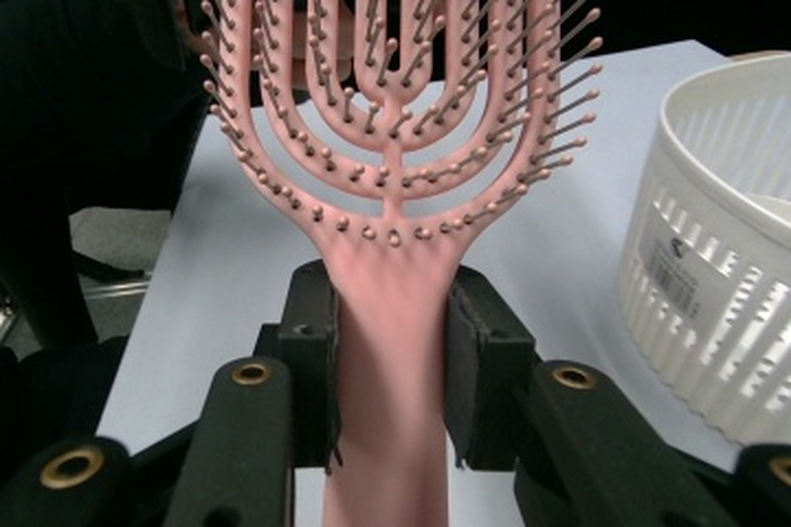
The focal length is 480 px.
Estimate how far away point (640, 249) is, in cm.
20.7
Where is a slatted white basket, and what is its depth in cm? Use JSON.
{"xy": [717, 273], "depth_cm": 16.1}
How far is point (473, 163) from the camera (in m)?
0.075
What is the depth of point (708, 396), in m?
0.185
